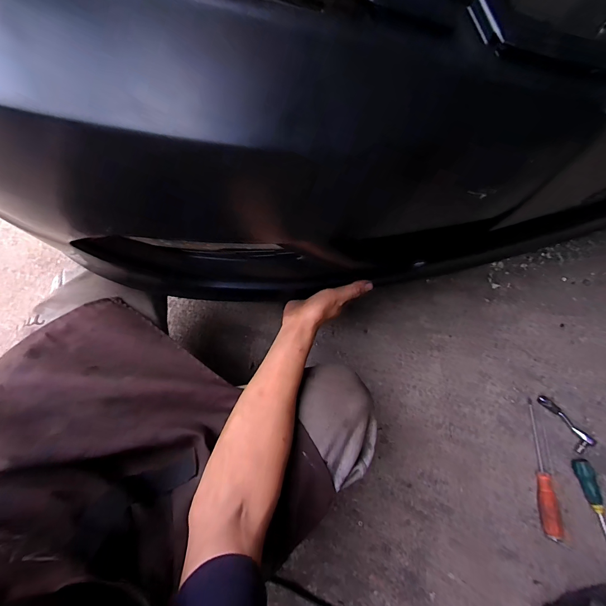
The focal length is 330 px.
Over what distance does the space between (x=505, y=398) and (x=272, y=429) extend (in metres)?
0.613

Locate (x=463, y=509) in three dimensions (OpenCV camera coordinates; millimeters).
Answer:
(319, 409, 658)

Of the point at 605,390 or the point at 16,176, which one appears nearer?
the point at 16,176

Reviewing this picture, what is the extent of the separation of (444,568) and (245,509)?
20.52 inches

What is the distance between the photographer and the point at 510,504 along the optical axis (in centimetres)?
65.7

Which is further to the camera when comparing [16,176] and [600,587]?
[600,587]

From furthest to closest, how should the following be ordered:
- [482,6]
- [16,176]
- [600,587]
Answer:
1. [600,587]
2. [16,176]
3. [482,6]

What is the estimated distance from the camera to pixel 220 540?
0.300 m

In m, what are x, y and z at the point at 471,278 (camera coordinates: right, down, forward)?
(0.430, -0.063, 0.846)

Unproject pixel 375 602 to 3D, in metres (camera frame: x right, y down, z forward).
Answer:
(0.132, 0.546, 0.605)

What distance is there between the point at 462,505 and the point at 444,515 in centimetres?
4.1

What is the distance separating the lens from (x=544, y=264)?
847mm

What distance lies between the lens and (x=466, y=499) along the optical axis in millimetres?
665

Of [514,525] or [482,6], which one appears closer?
[482,6]

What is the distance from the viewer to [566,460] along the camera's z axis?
0.684 m

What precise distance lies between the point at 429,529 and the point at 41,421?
0.682 m

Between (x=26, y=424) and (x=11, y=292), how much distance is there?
2.050ft

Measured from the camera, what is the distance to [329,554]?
63.2 cm

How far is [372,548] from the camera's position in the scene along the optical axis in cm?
64.1

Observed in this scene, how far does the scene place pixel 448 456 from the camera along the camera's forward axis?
70.2 cm

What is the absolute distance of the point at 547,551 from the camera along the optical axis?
0.628 m

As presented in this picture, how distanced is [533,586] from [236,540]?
2.121 feet

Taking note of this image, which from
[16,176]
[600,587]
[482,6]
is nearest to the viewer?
[482,6]
